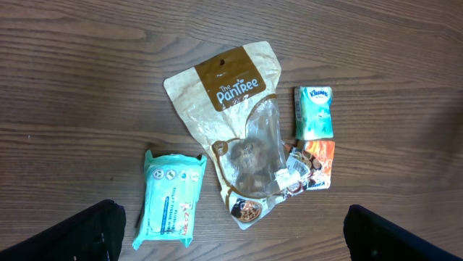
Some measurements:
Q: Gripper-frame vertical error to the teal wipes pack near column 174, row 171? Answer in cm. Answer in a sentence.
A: The TCP, moving up or down in the gripper frame to center on the teal wipes pack near column 174, row 171, needs to go 10.2 centimetres down.
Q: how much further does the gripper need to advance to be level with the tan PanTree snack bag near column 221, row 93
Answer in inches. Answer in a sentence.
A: Ignoring sideways offset, the tan PanTree snack bag near column 221, row 93 is ahead of the fingertips along the gripper's pointing direction by 8.1 inches.
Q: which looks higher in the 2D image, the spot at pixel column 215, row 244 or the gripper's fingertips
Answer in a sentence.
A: In the 2D image, the gripper's fingertips appear higher than the spot at pixel column 215, row 244.
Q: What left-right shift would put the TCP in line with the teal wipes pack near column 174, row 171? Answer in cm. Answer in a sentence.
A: The left/right displacement of the teal wipes pack near column 174, row 171 relative to the tool tip is 7.2 centimetres to the left.
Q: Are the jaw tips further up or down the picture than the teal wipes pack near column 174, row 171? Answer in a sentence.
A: In the picture, the jaw tips appear further down.
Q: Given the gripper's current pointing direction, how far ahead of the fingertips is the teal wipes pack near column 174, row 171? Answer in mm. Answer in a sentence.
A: The teal wipes pack near column 174, row 171 lies ahead of the gripper tips, along the gripper axis, by 170 millimetres.
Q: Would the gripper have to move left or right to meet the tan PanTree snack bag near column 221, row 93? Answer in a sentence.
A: Relative to the gripper, the tan PanTree snack bag near column 221, row 93 is on the left.
